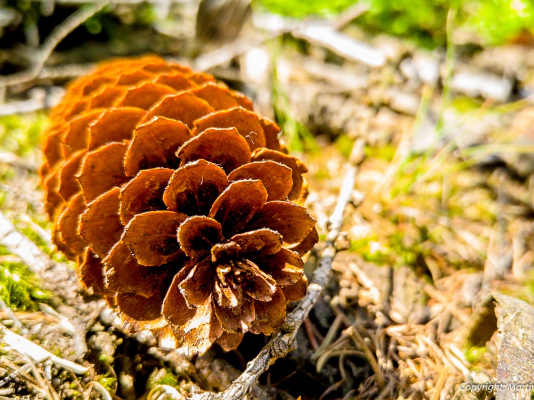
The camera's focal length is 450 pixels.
grip width for the brown pine cone at pixel [177, 203] (m) ... 0.043
